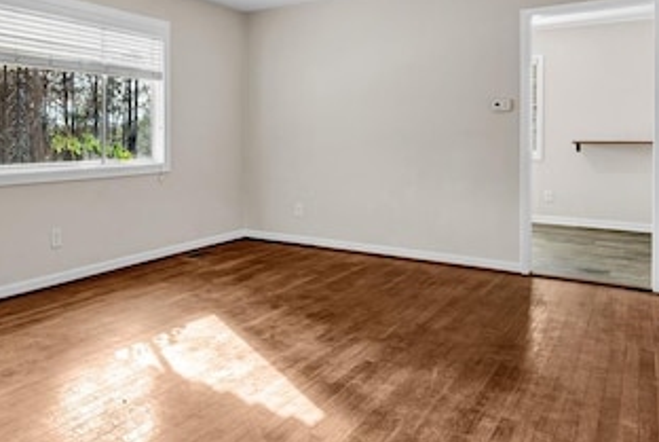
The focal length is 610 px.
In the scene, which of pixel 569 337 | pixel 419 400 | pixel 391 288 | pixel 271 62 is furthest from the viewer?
pixel 271 62

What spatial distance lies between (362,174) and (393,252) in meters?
0.75

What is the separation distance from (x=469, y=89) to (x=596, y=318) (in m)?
2.01

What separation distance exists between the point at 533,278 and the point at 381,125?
5.68 ft

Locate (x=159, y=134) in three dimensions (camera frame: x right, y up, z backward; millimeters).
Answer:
(-1523, 773, -5248)

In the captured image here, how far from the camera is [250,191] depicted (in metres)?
6.42

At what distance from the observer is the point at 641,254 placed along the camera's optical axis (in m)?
6.29

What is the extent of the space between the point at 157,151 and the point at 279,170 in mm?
1396

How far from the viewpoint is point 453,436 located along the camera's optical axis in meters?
2.51

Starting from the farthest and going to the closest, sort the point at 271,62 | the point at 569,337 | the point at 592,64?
the point at 592,64 → the point at 271,62 → the point at 569,337

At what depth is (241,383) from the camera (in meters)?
2.83

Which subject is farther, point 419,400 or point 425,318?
point 425,318

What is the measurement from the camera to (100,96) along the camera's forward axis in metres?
4.59

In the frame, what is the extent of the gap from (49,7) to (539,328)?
12.4 feet

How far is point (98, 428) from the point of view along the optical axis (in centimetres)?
234

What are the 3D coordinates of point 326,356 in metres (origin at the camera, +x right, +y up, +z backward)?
(-0.04, -0.66, -3.23)

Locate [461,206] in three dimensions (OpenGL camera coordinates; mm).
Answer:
(1049, 156, -5397)

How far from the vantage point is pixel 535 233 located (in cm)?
734

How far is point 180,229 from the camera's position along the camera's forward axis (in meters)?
5.54

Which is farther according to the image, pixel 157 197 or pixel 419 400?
pixel 157 197

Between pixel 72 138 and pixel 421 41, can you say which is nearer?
pixel 72 138

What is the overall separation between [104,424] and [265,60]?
4492mm

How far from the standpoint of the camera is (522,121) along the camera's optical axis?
506 cm
